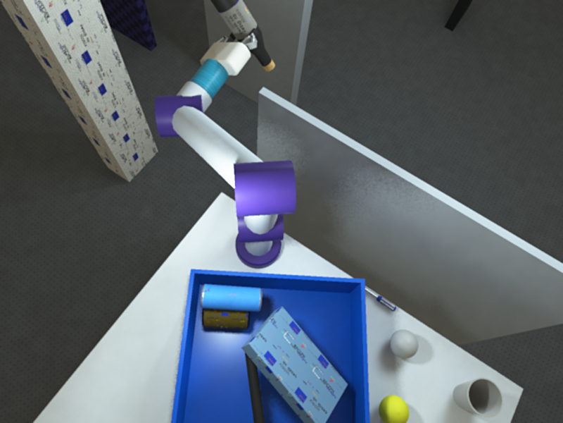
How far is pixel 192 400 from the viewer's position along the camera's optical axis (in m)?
0.96

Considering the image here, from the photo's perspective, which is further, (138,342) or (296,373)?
(138,342)

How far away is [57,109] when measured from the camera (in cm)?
220.9

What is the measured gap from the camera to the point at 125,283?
6.185 feet

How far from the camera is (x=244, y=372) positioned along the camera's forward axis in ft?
3.25

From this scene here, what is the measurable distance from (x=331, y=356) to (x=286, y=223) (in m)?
0.68

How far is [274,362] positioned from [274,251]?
0.30 meters

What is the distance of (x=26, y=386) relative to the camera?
1700 mm

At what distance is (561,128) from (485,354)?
4.564 ft

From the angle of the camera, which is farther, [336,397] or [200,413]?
[200,413]

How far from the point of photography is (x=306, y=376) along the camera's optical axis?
0.87m

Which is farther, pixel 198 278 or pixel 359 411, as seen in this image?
pixel 198 278

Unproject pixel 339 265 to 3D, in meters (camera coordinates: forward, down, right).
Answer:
(1.641, 0.209, 0.226)

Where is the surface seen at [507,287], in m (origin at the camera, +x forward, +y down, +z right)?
(1.068, 0.192, 0.571)

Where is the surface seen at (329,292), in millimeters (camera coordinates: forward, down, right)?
(1076, 206, 121)

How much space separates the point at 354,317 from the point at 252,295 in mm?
259

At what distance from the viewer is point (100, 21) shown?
1362mm

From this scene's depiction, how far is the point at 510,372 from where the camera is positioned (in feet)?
6.07

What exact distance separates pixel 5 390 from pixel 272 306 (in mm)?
1346

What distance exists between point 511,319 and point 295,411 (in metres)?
0.71

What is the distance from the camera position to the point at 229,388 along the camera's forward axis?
38.32 inches
